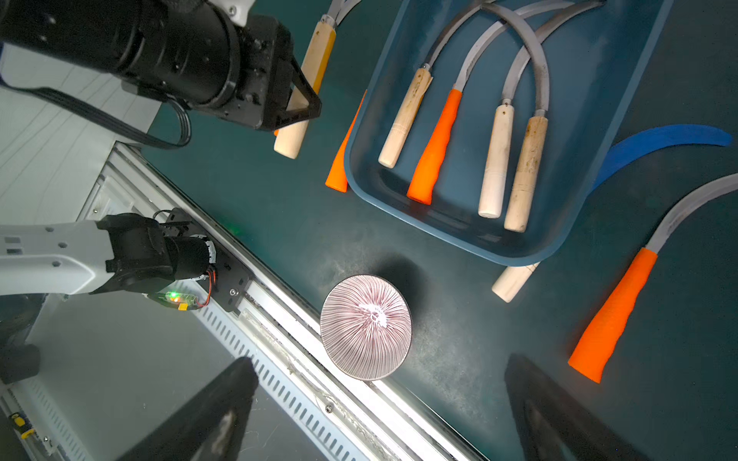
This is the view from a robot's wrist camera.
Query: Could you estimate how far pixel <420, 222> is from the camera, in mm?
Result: 283 millimeters
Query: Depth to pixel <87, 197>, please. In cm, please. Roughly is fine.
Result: 52 centimeters
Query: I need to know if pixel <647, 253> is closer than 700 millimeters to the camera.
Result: Yes
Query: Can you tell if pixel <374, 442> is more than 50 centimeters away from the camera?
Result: No
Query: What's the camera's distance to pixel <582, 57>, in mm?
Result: 313 millimeters
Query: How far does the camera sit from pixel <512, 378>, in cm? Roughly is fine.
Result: 31 centimeters
